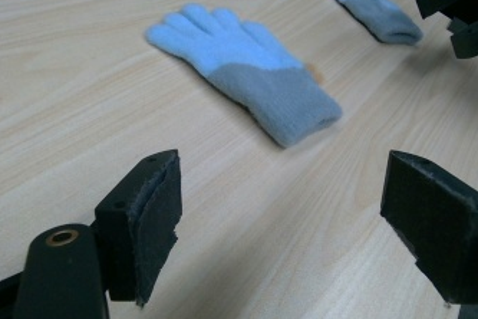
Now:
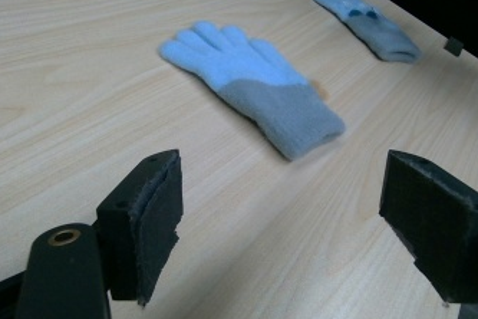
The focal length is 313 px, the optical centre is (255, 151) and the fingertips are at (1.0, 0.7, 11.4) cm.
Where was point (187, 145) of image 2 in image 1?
[174, 134]
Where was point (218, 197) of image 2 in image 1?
[208, 187]
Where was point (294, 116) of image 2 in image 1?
[288, 101]
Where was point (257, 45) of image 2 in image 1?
[250, 28]
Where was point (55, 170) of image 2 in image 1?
[33, 162]
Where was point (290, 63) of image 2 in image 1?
[285, 47]
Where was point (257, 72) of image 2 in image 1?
[249, 56]
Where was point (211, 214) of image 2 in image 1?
[200, 205]
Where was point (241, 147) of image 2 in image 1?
[233, 134]
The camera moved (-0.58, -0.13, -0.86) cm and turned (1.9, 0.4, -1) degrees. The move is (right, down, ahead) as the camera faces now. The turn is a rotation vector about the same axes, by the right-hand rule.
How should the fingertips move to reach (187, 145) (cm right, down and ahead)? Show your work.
Same point in image 1: (174, 134)
Lens distortion: small
Without the rotation = (174, 134) rotated by (-1.9, -0.4, 1) degrees = (172, 143)
Shift in x = 172 - 187 = -15 px
Pixels from centre = 172 - 255 = -83 px
Depth = (focal length * move right - pixels from centre * move ahead) / shift = (313 * (-0.58) - (-83) * (-0.86)) / (-15) = (-181.54 - 71.38) / (-15) = -252.92 / (-15) = 16.9 cm
Right of the camera = (x - centre x) * depth / focal length = (187 - 255) * 16.9 / 313 = -3.7 cm
Down from the camera = (y - centre y) * depth / focal length = (145 - 151) * 16.9 / 313 = -0.3 cm
From the fingertips = (right, down, depth) - fingertips = (-3.7, -0.3, 16.9) - (1.0, 0.7, 11.4) = (-4.7, -1.0, 5.5) cm
Between the fingers? no
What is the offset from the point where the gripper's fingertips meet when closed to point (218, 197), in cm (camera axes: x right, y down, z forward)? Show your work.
Same point in image 1: (208, 187)
Lens distortion: small
Without the rotation = (208, 187) rotated by (-1.9, -0.4, 1) degrees = (205, 197)
Shift in x = 205 - 218 = -13 px
Pixels from centre = 205 - 255 = -50 px
Depth = (focal length * move right - pixels from centre * move ahead) / shift = (313 * (-0.58) - (-50) * (-0.86)) / (-13) = (-181.54 - 43) / (-13) = -224.54 / (-13) = 17.3 cm
Right of the camera = (x - centre x) * depth / focal length = (218 - 255) * 17.3 / 313 = -2.0 cm
Down from the camera = (y - centre y) * depth / focal length = (197 - 151) * 17.3 / 313 = 2.5 cm
From the fingertips = (right, down, depth) - fingertips = (-2.0, 2.5, 17.3) - (1.0, 0.7, 11.4) = (-3.0, 1.8, 5.9) cm
Between the fingers? no
